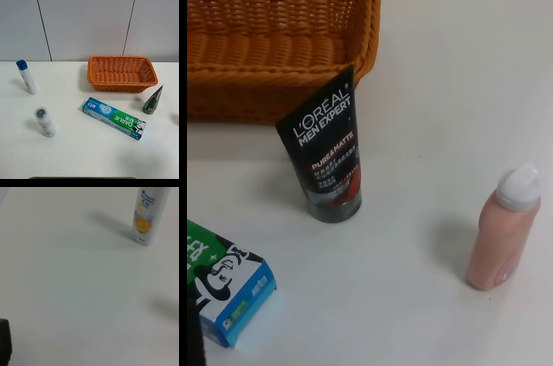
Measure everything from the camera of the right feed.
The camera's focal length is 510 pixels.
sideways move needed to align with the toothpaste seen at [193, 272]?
left by 14.9 cm

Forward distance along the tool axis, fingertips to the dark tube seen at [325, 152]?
roughly 26.4 cm

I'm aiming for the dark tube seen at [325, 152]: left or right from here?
left

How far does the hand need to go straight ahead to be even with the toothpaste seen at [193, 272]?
roughly 22.0 cm

